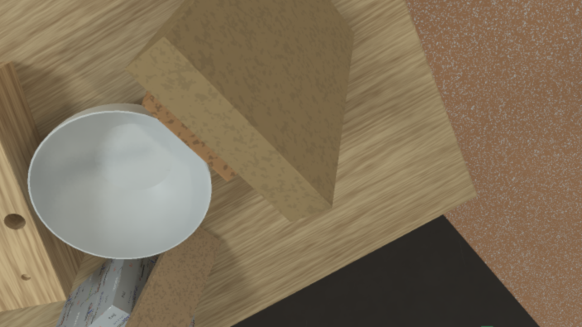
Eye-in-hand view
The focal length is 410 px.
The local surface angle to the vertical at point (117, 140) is 90 deg.
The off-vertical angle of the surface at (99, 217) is 37 deg.
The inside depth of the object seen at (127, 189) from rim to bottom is 0.05 metres.
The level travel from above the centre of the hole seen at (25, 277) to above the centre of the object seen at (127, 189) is 0.11 metres.
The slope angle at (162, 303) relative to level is 58 deg.
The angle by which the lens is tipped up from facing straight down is 31 deg.
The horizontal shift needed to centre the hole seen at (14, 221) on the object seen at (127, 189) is 0.08 metres.
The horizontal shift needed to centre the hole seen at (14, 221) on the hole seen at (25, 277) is 0.05 metres.
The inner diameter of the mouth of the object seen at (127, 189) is 0.13 metres.
